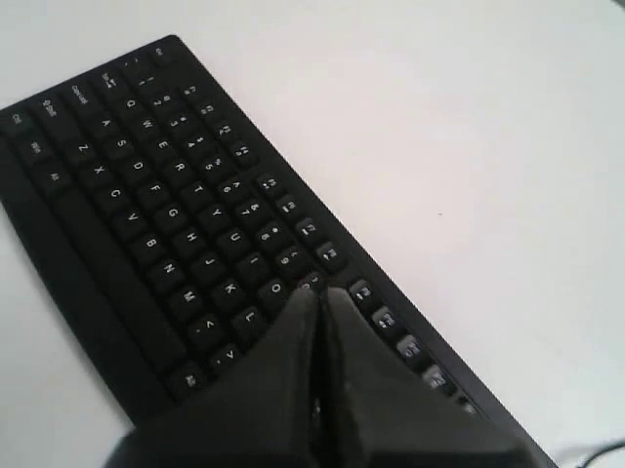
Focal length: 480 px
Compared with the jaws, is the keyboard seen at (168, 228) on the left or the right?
left

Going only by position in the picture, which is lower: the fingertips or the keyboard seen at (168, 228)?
the fingertips

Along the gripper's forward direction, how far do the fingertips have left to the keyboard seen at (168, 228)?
15 centimeters

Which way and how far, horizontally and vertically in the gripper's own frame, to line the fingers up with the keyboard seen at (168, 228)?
left 8 centimeters; down 3 centimeters

